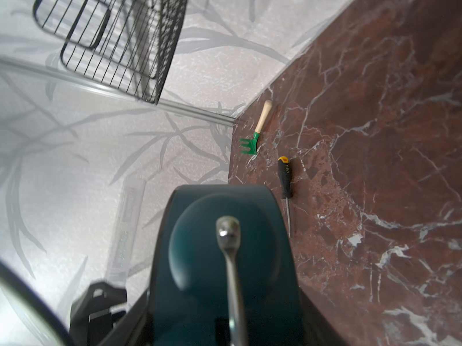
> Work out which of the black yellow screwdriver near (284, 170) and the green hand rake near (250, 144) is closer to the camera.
The black yellow screwdriver
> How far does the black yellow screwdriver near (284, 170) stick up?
2.3 cm
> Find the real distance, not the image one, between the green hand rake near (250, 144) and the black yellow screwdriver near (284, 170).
21.3 cm
